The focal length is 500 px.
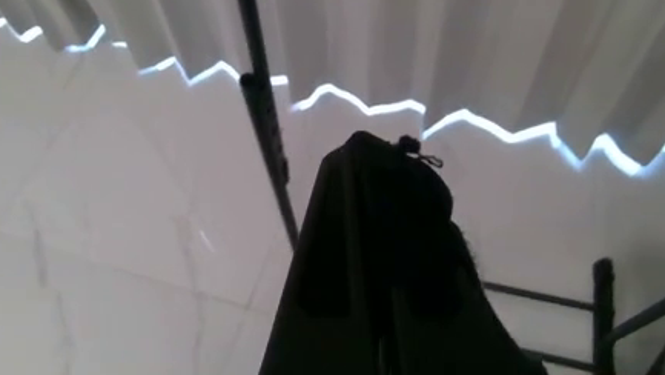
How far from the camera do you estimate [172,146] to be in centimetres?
148.1

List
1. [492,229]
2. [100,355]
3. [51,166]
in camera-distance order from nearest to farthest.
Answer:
[100,355] → [492,229] → [51,166]

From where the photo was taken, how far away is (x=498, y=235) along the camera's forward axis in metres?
1.31

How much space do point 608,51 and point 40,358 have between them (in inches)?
60.23

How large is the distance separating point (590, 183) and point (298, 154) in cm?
81.0

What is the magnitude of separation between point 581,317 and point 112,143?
4.489 feet

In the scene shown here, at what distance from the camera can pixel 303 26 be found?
52.59 inches

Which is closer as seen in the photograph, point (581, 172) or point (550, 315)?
point (550, 315)

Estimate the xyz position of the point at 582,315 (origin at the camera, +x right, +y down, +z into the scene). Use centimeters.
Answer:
(59.5, 30.4, 119.8)

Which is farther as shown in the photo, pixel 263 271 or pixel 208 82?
pixel 208 82

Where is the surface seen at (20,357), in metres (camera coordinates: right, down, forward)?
(-0.760, 0.414, 1.191)

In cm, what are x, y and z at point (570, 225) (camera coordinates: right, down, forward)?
(62.3, 9.8, 131.4)

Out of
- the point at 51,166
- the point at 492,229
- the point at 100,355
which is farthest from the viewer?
the point at 51,166

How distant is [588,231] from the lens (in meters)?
1.30

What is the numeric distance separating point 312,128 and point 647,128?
89.6 cm

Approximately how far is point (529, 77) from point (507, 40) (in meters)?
0.12

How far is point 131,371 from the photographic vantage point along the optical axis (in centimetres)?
117.1

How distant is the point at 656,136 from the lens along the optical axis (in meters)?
1.29

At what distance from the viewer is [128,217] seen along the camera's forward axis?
4.499 ft

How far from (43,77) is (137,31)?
1.285 feet

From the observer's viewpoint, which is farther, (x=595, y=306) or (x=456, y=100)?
(x=456, y=100)

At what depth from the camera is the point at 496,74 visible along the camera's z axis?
4.298ft

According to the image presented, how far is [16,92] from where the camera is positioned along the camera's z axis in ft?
5.26
